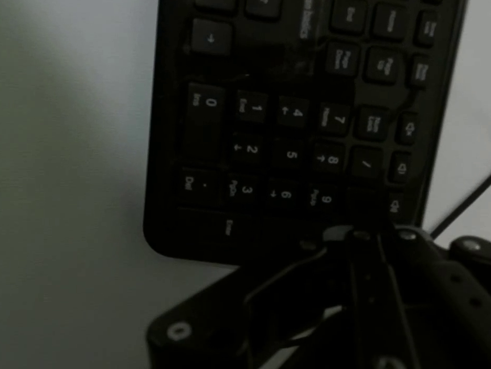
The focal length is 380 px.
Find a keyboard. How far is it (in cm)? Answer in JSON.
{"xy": [301, 73], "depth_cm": 17.4}
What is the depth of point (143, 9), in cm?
17.4
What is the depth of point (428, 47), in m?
0.178
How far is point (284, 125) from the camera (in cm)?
17.6
